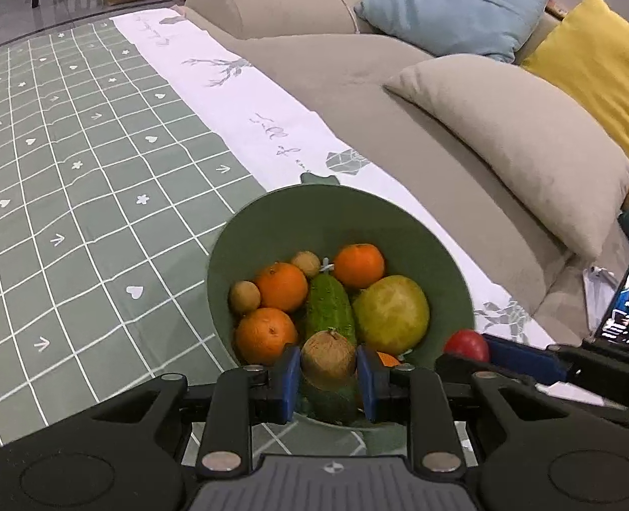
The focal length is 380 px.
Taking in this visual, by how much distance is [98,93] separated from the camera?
44.5 centimetres

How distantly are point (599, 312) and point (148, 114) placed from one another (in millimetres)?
672

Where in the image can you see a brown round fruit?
(327, 360)

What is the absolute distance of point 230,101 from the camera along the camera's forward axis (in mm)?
490

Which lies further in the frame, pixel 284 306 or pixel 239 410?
pixel 284 306

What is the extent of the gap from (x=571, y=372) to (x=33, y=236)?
43.6 cm

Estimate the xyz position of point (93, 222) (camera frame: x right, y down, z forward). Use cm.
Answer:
(-21.6, -3.3, 31.9)

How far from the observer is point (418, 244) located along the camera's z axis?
307 millimetres

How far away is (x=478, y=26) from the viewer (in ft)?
2.356

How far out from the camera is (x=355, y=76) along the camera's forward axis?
0.613 m

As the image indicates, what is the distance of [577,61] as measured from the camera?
2.030ft

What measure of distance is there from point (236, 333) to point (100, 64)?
0.537 m

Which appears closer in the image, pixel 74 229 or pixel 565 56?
pixel 74 229

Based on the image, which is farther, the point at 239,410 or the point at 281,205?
the point at 281,205

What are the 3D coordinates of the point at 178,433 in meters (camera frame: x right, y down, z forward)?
(-0.035, 0.044, 0.082)

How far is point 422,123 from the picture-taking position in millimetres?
558

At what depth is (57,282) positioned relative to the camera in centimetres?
27.4

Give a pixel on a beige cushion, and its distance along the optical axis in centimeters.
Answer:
(521, 139), 46.9 centimeters

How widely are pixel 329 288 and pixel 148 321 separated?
0.490 ft
